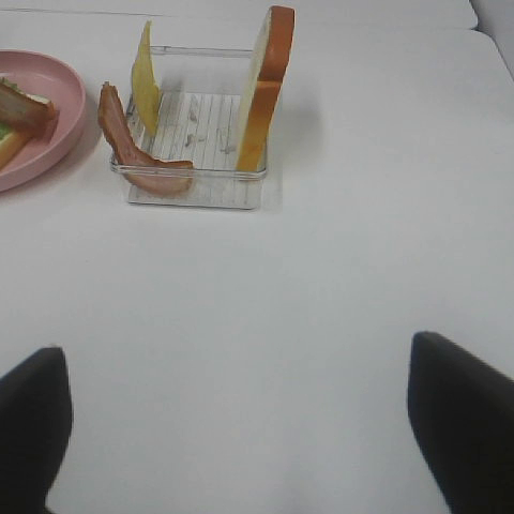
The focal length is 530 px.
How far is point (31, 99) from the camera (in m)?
0.527
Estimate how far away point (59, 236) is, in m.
0.460
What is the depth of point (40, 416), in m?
0.103
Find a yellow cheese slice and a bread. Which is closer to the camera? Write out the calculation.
Yellow cheese slice: pixel (144, 88), depth ≈ 52.3 cm
Bread: pixel (275, 38), depth ≈ 42.5 cm
Comparison: 42.5 < 52.3
Answer: bread
